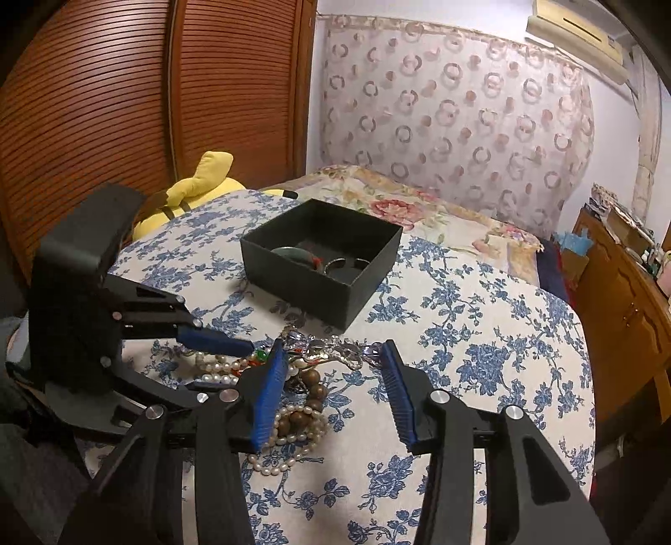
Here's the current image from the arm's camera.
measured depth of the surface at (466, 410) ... 0.067 metres
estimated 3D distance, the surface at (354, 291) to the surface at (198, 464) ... 0.177 metres
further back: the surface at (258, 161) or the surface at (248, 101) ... the surface at (258, 161)
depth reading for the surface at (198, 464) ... 0.047 metres
